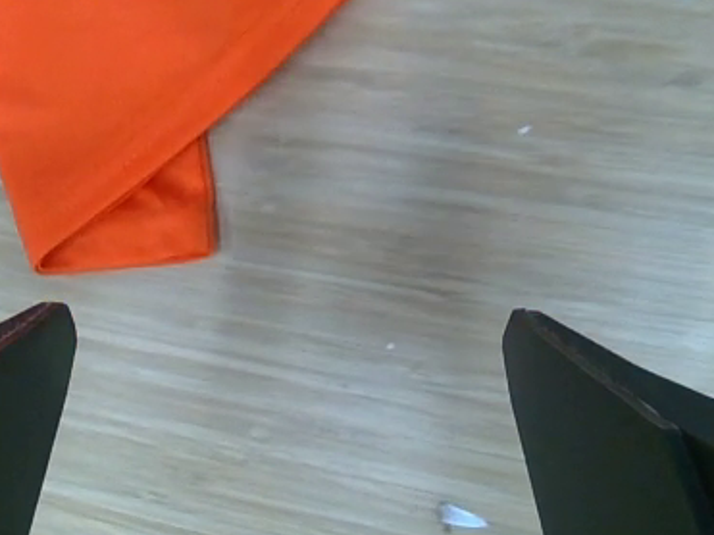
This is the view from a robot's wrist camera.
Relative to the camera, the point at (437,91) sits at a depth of 0.243 m.
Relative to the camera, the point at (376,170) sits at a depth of 0.248 m.
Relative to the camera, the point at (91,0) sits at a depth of 0.246 m.
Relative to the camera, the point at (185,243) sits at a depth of 0.252 m.
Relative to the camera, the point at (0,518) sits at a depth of 0.114 m.
